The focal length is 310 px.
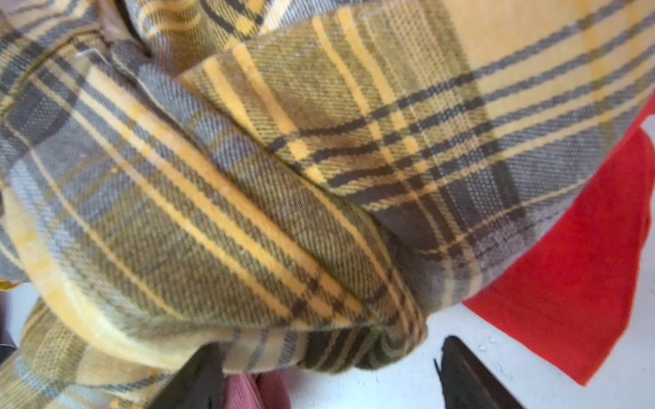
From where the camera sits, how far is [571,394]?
6.07 inches

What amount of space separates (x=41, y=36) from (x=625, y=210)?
0.24 meters

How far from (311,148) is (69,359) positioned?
0.11m

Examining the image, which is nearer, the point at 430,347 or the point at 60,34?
the point at 60,34

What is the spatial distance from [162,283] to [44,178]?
0.05 metres

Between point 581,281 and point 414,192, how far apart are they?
10.5cm

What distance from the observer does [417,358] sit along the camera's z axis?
179mm

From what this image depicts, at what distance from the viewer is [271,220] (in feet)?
0.30

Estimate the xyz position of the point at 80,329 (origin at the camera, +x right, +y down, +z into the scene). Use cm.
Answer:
(-7.7, 3.6, 10.1)

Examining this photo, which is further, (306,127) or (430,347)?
(430,347)

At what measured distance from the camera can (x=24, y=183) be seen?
9.8 centimetres

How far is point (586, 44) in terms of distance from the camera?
75mm

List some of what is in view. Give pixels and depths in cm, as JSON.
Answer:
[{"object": "plaid shirt", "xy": [284, 141], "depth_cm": 9.5}]

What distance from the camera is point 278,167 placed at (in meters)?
0.10

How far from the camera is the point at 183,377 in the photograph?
0.262 ft

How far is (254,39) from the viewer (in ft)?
0.32

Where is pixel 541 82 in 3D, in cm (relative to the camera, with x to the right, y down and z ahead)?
(5.8, -3.1, 8.1)

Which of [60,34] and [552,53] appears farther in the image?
[60,34]
